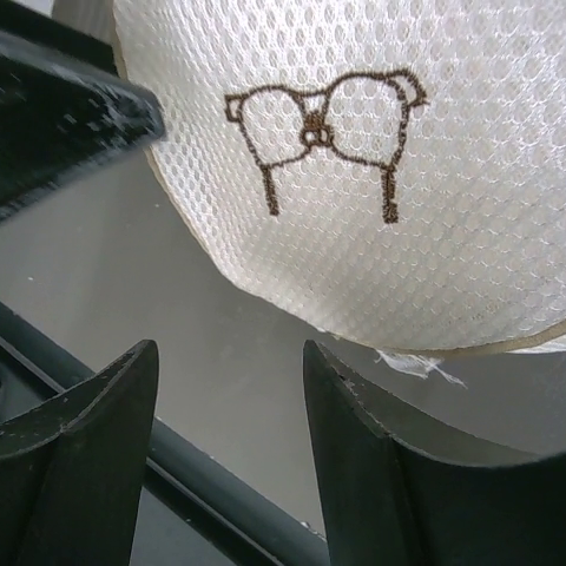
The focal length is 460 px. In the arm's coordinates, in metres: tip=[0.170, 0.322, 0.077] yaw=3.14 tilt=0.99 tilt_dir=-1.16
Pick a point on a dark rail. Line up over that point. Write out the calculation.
Dark rail: at (219, 484)
Going straight down, the gripper lands at: (310, 332)
Error right in the picture ≈ -0.054 m
Error up in the picture ≈ -0.083 m
Picture right, in the arm's axes = (cos(yaw), sin(yaw)) = (cos(3.14), sin(3.14)) = (-1.000, 0.002)
Picture up, in the arm's axes = (-sin(yaw), cos(yaw)) = (-0.002, -1.000)
Move = error right × picture right + error up × picture up = -0.054 × (-1.000, 0.002) + (-0.083) × (-0.002, -1.000) = (0.054, 0.083) m
New position = tip + move = (0.170, 0.322) + (0.054, 0.083) = (0.224, 0.405) m
Length of the move = √(0.054² + 0.083²) = 0.099 m
Lined up to begin with (within 0.02 m)? 0.099 ≥ 0.02, so no
